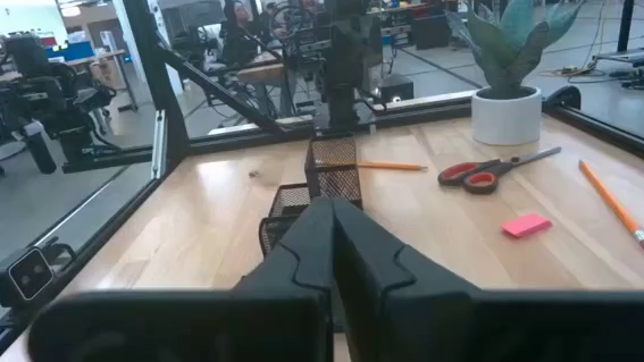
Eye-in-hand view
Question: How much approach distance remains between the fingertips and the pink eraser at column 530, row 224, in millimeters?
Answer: approximately 232 mm

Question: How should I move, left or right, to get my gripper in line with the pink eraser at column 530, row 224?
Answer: right

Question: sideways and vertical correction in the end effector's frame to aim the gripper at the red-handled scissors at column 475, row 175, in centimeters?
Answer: right 22.1 cm; down 13.5 cm

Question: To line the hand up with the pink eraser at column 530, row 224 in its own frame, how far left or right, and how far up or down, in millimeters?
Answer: right 226 mm; down 139 mm

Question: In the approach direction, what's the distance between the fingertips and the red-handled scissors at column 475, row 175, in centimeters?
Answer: approximately 35.1 cm

